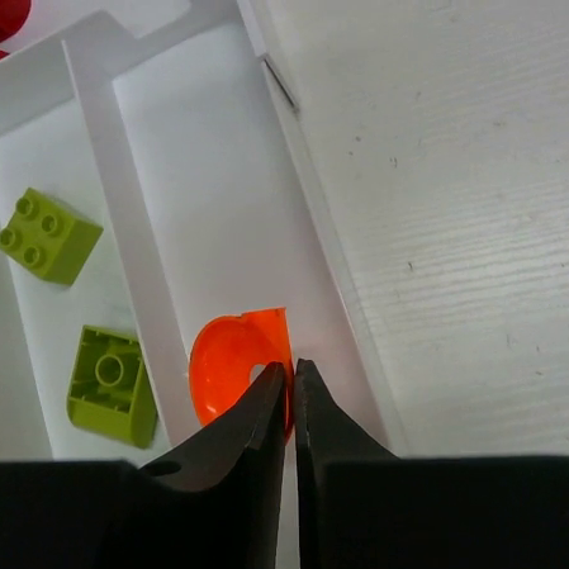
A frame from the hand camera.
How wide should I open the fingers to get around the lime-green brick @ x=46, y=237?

3.6 centimeters

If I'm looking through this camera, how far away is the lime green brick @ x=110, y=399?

20.6 centimeters

